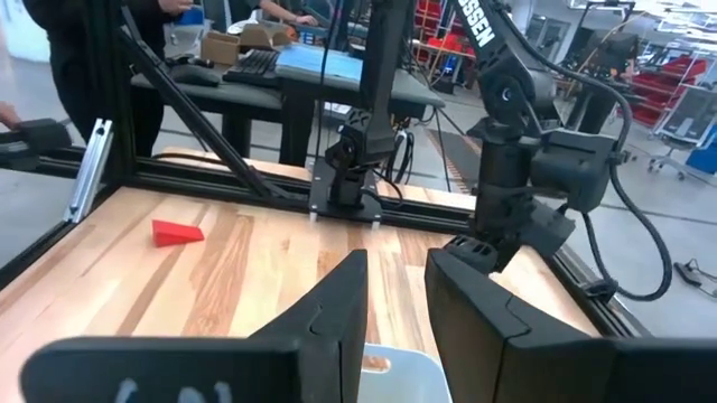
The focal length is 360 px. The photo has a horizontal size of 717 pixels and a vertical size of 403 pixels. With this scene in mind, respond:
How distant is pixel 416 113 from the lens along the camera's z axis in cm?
100.5

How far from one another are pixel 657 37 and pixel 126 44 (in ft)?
18.703

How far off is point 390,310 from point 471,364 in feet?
1.320

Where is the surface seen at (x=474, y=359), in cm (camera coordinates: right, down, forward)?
(2.2, 3.0, 6.9)

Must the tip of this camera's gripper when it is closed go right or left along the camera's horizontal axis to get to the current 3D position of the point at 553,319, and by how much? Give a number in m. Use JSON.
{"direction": "right", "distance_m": 0.023}

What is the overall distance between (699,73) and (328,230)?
5.868 meters

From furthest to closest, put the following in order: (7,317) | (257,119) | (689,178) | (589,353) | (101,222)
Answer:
(689,178), (257,119), (101,222), (7,317), (589,353)

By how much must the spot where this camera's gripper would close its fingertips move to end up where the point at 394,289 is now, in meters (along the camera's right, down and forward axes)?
(0.034, 0.100, 0.389)

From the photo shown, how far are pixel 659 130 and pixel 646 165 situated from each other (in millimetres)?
502

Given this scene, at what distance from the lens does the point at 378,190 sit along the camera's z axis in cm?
73.6

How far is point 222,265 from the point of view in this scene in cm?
46.6

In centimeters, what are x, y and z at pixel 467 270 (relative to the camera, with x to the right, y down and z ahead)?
(2.6, 1.6, 8.8)

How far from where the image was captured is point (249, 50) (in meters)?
1.207

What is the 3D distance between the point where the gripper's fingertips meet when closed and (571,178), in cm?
31.7

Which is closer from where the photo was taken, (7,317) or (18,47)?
(7,317)

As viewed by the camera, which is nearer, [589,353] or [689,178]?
[589,353]

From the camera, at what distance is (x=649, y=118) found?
4.856 m

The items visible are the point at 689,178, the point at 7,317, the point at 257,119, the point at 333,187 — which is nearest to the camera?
the point at 7,317

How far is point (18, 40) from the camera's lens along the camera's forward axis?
3.182 metres

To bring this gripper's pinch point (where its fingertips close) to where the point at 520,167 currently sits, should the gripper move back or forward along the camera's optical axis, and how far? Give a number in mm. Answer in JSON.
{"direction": "forward", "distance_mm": 286}

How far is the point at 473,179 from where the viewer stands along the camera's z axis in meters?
3.281

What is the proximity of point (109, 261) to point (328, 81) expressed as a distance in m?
0.660

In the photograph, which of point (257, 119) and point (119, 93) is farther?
point (257, 119)

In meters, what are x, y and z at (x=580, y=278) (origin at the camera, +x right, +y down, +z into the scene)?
(0.353, 0.121, 0.580)

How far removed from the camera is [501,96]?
1.263 ft

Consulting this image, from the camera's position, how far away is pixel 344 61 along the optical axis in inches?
44.78

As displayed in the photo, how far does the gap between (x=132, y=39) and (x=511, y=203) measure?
52.2 cm
